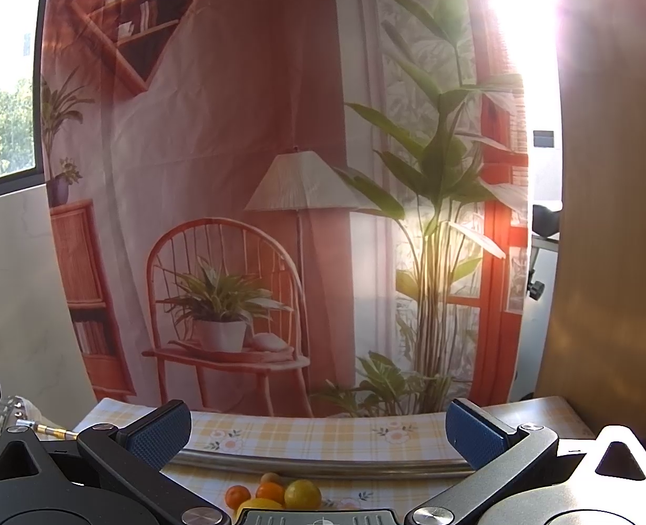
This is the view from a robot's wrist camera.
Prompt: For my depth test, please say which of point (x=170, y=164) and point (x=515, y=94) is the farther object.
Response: The more distant is point (x=170, y=164).

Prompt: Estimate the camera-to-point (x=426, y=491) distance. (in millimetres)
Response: Point (x=426, y=491) sits about 445 mm away.

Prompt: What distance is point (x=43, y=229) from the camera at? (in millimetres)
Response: I'd estimate 1106 mm.

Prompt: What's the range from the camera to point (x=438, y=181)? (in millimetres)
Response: About 765 mm from the camera.

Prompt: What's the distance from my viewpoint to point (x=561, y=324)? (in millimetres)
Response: The camera is 623 mm from point (x=561, y=324).

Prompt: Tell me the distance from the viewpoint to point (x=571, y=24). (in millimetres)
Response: Point (x=571, y=24) sits about 482 mm away.

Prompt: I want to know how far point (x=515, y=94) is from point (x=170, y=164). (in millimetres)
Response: Estimated: 765 mm.

